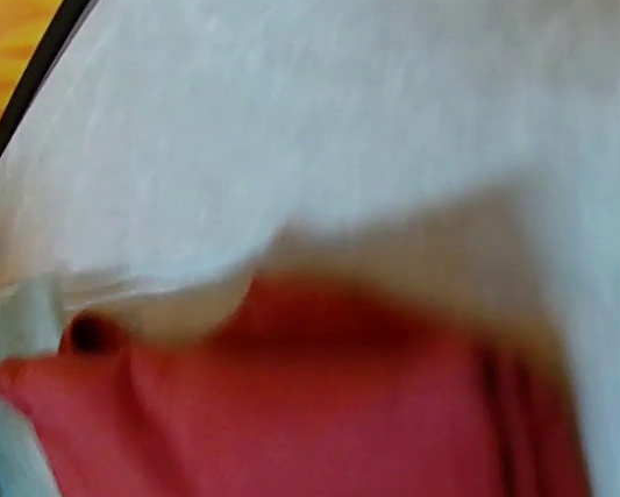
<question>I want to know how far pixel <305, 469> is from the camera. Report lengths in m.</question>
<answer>0.18 m</answer>
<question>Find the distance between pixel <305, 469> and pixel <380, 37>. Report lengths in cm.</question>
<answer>10 cm</answer>
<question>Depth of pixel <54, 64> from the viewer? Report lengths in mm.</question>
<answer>341 mm</answer>
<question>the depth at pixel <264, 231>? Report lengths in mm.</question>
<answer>212 mm</answer>
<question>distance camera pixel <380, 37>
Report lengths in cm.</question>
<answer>17 cm</answer>
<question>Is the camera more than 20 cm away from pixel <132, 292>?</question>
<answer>yes</answer>
